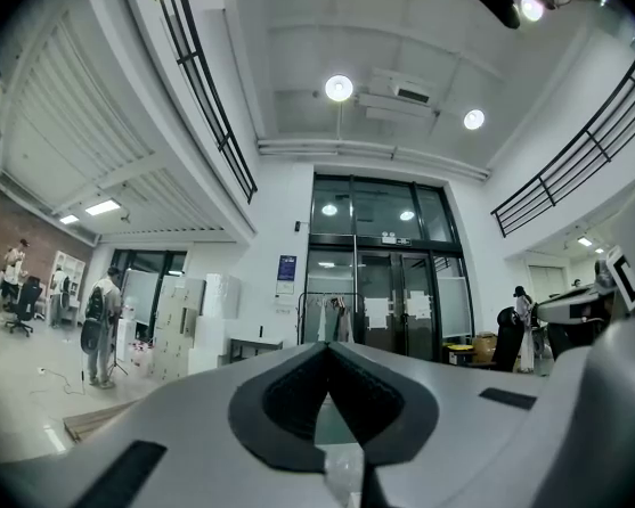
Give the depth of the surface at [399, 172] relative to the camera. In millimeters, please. 3685 mm
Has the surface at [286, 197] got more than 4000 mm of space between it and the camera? no
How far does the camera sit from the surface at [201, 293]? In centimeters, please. 228.7 cm
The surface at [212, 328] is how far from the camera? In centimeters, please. 203.7 cm
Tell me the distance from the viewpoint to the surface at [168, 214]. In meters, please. 2.481 m
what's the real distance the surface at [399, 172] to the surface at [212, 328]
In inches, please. 189.5 in
